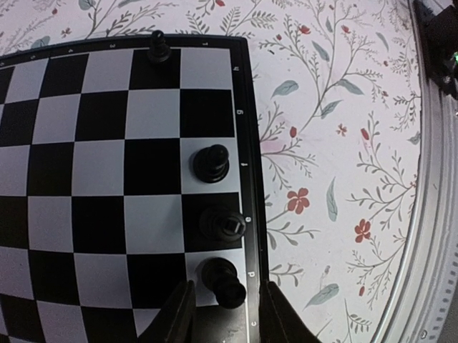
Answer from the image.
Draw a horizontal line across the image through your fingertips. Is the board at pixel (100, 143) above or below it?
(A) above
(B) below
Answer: A
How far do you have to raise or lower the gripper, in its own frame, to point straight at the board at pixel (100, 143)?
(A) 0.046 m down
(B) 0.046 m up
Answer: B
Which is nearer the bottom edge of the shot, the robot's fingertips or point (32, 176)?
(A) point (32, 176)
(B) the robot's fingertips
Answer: B
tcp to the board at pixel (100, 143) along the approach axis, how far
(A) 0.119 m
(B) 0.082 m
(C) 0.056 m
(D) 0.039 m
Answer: C
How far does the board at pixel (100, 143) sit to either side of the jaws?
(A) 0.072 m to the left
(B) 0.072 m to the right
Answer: A
